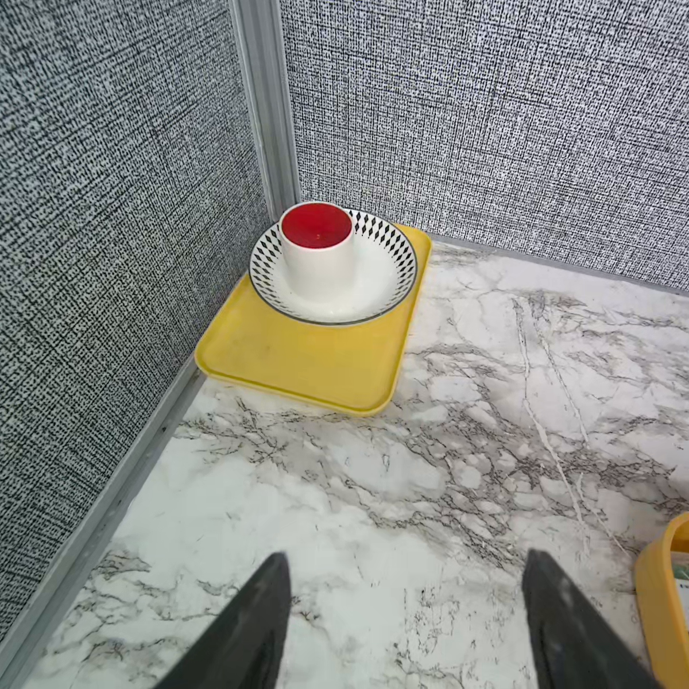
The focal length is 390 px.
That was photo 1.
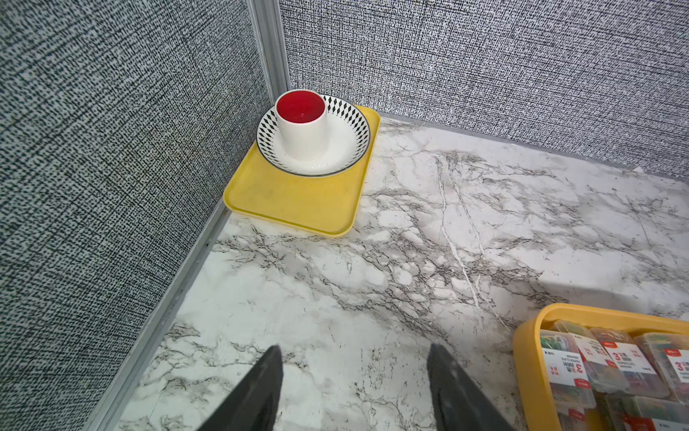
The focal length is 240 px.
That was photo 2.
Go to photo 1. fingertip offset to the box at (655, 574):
Right: 7.8 inches / down: 7.6 inches / forward: 5.2 inches.
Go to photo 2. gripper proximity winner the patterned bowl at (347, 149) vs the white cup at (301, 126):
The white cup.
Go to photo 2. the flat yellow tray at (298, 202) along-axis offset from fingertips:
12.0 inches.
